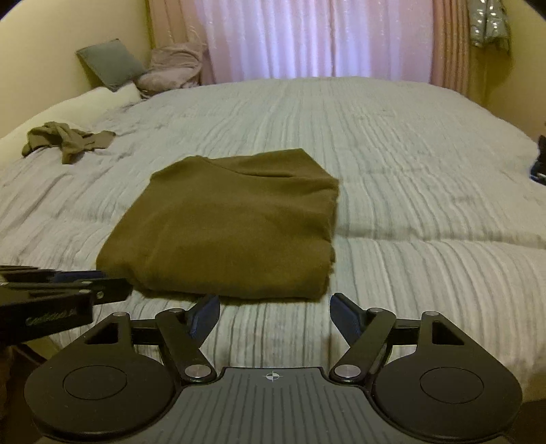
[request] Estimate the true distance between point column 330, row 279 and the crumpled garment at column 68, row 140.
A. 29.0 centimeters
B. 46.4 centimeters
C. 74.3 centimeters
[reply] C
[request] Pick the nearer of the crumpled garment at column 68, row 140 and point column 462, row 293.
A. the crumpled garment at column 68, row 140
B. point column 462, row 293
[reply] B
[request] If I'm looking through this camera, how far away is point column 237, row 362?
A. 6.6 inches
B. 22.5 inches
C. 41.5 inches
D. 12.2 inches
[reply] A
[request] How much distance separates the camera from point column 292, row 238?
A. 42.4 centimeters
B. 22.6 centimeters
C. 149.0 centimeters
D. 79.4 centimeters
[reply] B
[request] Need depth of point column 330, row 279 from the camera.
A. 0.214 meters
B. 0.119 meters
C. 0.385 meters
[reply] A
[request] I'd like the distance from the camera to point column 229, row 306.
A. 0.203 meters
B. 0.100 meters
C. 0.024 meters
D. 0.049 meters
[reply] A
